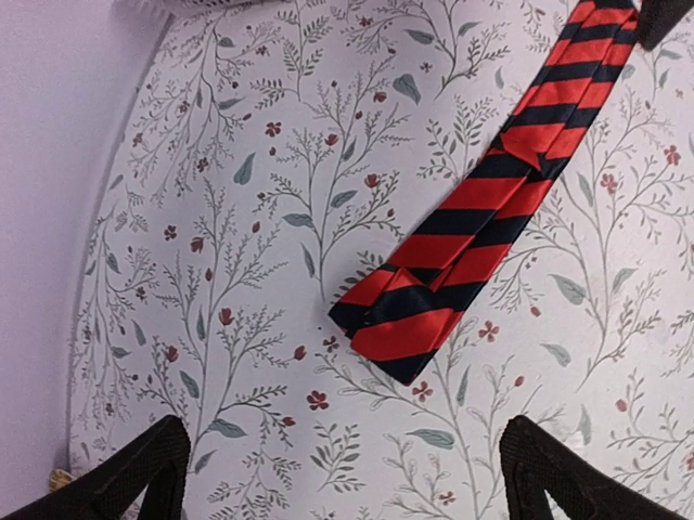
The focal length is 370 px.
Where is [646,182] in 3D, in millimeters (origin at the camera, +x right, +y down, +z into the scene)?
(234, -56, 216)

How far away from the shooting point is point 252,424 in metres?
0.278

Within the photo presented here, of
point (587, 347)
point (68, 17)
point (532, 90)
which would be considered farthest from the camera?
point (68, 17)

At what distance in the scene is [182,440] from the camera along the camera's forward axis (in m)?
0.091

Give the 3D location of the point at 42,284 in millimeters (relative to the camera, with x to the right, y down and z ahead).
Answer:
(-359, 35, 339)

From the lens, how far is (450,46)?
11.13 inches

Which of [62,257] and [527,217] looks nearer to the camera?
[527,217]

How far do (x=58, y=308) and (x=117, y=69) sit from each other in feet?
1.035

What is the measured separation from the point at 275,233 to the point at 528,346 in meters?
0.212

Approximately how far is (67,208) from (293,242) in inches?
12.06

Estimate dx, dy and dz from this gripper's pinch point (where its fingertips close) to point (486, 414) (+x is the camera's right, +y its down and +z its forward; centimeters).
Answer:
(9.9, 5.9, 13.5)

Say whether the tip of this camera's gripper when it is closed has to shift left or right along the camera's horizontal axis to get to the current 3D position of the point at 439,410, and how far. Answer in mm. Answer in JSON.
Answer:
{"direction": "right", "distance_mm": 67}

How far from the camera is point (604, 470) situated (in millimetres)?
192

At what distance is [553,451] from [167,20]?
23.89 inches

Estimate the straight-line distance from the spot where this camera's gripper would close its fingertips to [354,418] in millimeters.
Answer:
176

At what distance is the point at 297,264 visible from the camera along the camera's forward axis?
0.289m

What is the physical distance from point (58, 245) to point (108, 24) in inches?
11.38

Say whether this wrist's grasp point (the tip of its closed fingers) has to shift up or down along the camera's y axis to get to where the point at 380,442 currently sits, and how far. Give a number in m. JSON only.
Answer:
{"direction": "down", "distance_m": 0.086}

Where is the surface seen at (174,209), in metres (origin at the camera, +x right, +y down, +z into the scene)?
(-0.169, -0.045, 0.340)

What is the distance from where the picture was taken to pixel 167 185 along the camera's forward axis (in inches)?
13.73

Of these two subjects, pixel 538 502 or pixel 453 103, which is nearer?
pixel 538 502

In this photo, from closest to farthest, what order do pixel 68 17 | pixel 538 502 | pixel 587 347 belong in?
pixel 538 502 → pixel 587 347 → pixel 68 17

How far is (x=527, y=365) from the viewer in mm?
226

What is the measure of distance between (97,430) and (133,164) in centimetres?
31.7

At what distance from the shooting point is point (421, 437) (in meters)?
0.239

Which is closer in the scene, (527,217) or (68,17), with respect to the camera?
(527,217)

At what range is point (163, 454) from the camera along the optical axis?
78 mm
